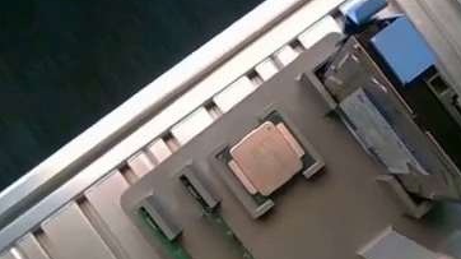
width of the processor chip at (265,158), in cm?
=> 5.1 cm
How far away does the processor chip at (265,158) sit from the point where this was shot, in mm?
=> 359 mm
